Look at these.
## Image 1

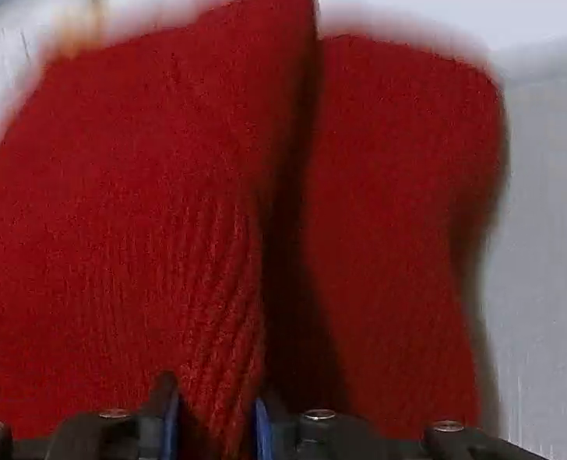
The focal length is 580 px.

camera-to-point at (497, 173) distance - 0.257 m
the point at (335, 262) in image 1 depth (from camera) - 0.196 m
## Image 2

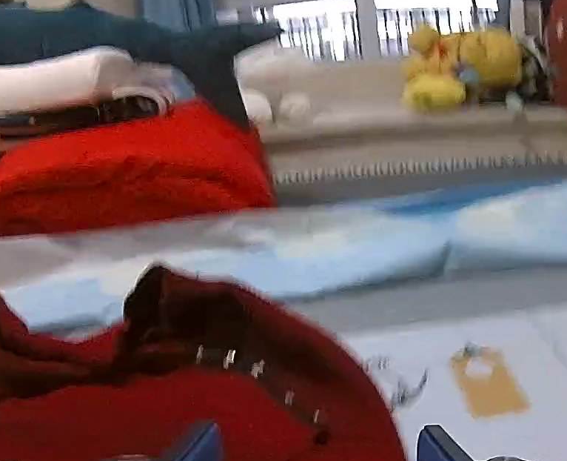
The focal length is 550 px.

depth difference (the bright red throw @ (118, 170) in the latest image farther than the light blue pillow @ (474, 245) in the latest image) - 0.123 m
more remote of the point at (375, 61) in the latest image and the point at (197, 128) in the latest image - the point at (375, 61) in the latest image
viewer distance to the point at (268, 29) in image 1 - 0.234 m
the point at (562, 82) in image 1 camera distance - 0.262 m
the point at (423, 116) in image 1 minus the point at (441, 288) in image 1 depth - 0.060 m
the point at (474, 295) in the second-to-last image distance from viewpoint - 0.235 m
